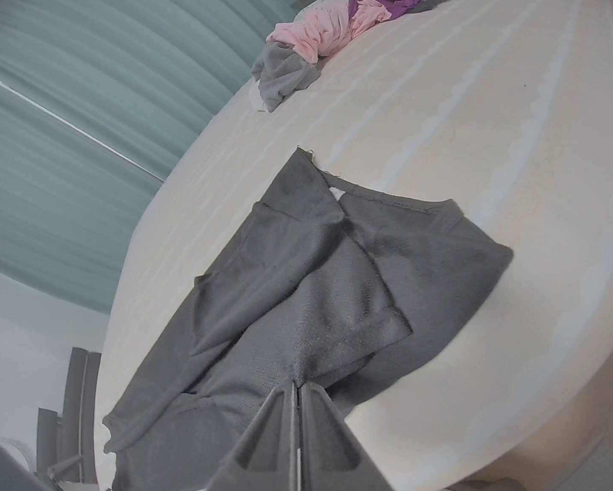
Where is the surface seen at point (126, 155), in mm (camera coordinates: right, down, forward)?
(-1223, -664, 1195)

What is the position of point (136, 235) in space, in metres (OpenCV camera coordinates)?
(-0.908, -0.075, 0.993)

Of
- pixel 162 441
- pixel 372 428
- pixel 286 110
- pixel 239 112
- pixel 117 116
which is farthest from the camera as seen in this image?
pixel 117 116

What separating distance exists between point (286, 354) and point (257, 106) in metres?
0.52

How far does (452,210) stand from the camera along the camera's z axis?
117 mm

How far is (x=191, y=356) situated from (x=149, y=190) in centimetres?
171.4

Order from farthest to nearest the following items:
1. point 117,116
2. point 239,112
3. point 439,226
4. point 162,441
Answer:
point 117,116, point 239,112, point 162,441, point 439,226

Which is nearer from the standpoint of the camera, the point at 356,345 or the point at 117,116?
the point at 356,345

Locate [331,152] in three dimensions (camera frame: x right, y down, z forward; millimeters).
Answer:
(27, -98, 225)

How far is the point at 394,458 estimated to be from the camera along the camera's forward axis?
7.7 cm

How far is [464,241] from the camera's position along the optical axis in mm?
97

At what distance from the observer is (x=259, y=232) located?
215 mm

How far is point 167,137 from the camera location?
4.181 feet

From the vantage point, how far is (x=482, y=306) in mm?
90

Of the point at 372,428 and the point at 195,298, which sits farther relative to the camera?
the point at 195,298

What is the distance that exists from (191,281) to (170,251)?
0.18 metres

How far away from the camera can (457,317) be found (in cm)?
9.0

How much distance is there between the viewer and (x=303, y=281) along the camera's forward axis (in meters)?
0.13

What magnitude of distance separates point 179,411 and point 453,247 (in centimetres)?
27.6

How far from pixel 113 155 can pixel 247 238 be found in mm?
1683

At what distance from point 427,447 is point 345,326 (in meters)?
0.08

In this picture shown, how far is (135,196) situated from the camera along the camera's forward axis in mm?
1379
